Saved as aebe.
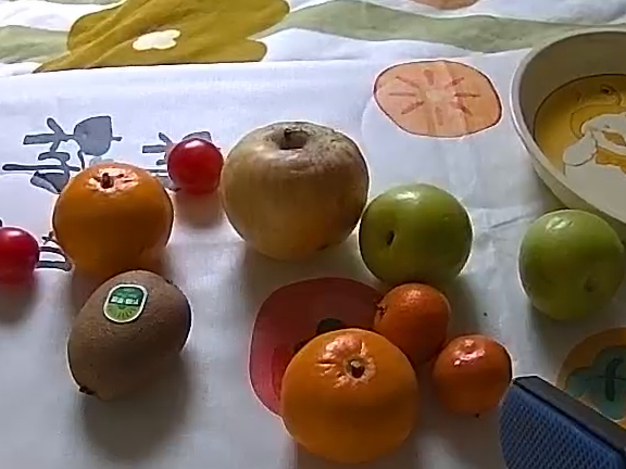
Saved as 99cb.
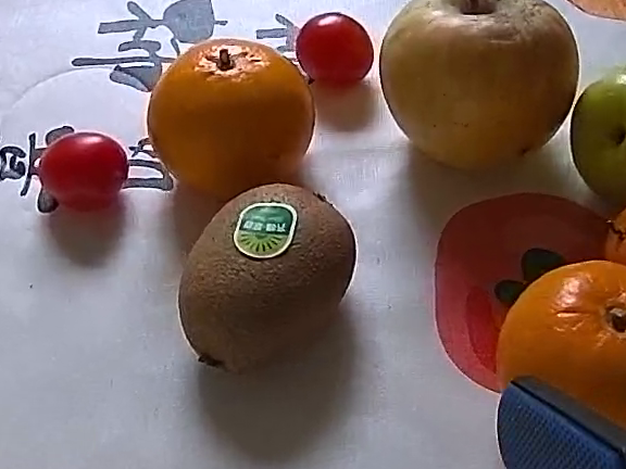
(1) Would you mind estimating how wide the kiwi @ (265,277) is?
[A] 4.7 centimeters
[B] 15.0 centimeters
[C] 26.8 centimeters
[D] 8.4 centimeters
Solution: [A]
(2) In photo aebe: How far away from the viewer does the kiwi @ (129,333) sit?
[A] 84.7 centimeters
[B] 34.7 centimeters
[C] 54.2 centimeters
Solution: [B]
